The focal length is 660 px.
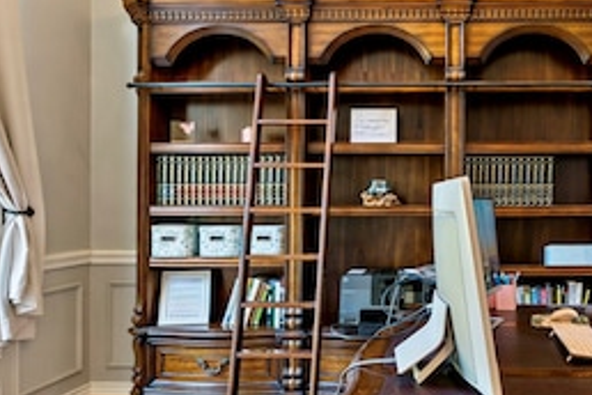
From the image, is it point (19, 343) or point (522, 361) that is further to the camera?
point (19, 343)

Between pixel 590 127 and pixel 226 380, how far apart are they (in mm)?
2457

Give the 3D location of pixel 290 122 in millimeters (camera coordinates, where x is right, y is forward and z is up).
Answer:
(3, 3474, 372)

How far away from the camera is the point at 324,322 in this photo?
12.4 feet

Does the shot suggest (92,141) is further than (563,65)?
Yes

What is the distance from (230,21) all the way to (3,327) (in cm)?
187

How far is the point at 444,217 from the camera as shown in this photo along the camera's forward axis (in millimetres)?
1302

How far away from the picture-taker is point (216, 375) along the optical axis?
12.3 feet

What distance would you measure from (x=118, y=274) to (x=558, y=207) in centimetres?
257

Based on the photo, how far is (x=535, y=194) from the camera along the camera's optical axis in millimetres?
3437

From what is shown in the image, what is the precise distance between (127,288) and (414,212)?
1797mm

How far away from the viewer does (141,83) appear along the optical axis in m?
3.84

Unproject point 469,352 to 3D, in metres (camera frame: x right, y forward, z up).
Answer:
(0.35, 1.28, -0.31)

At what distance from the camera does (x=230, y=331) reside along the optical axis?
3733 millimetres

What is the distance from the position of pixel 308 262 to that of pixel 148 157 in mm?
1019

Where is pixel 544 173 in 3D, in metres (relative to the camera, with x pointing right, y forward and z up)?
(1.37, 3.44, 0.14)

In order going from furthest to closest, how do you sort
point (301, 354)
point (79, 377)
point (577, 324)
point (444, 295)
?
point (79, 377)
point (301, 354)
point (577, 324)
point (444, 295)

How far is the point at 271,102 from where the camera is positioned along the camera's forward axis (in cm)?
402

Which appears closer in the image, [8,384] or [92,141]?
[8,384]

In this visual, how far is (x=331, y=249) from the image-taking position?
390cm

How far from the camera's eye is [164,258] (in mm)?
3877

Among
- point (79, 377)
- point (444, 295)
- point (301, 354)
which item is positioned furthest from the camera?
point (79, 377)

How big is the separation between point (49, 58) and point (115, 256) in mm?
1127
